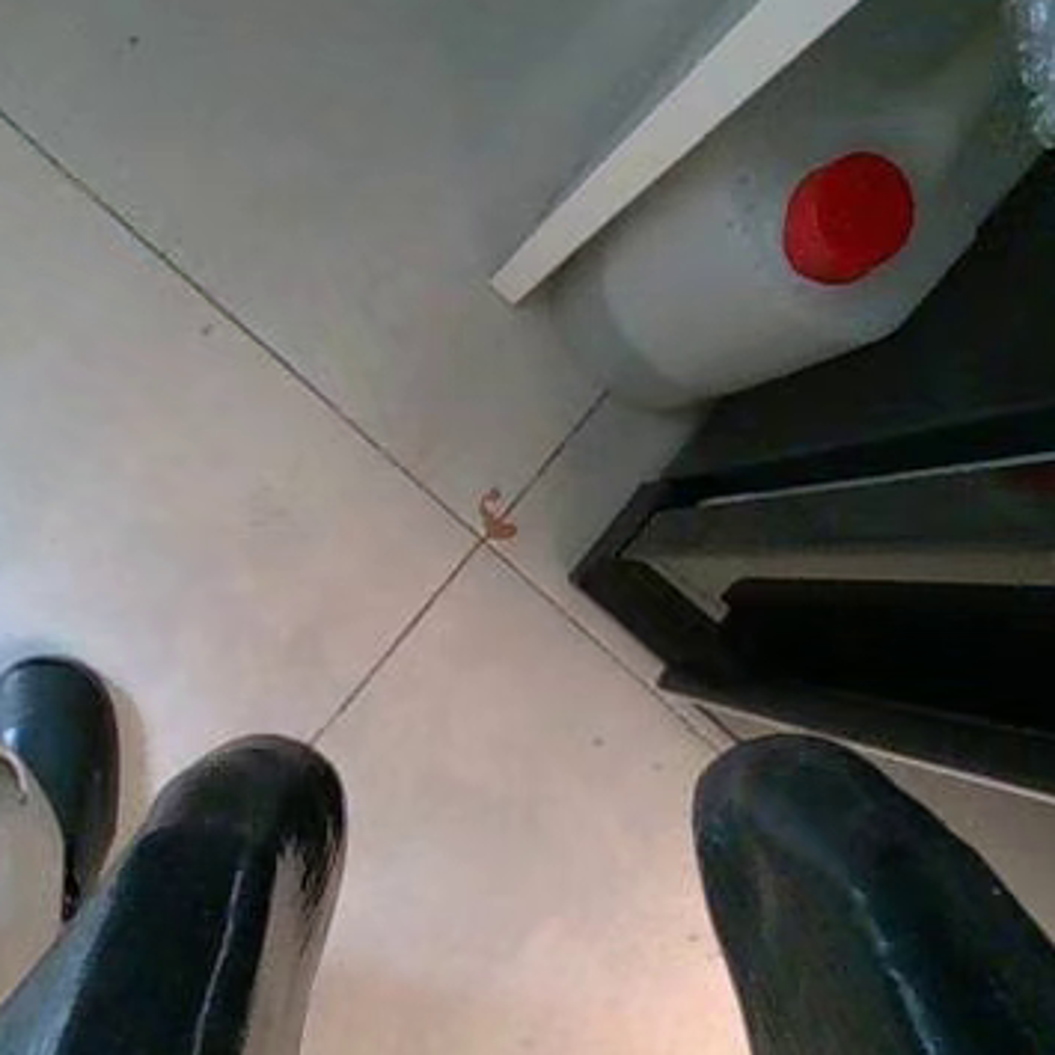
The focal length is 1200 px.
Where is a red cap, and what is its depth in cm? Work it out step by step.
Pixel: (851, 206)
Endpoints: (820, 167), (871, 268)
Apparent span = √((871 − 820)² + (268 − 167)²) = 113 px
Physical span ≈ 4.2 cm
Depth = focal length × physical span ÷ apparent span = 1200 × 4.2 ÷ 113 = 44.6 cm
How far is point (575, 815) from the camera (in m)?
0.680
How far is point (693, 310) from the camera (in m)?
0.533
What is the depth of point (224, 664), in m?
0.643
